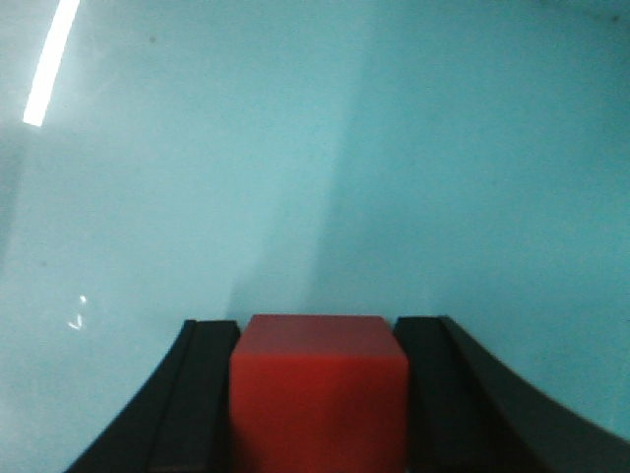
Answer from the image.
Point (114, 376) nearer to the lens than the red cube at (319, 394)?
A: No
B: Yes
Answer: A
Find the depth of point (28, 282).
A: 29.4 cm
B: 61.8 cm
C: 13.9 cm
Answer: C
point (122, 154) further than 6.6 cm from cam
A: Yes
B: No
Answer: A
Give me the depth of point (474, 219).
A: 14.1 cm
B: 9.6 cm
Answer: A
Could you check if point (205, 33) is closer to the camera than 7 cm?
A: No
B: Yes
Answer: A
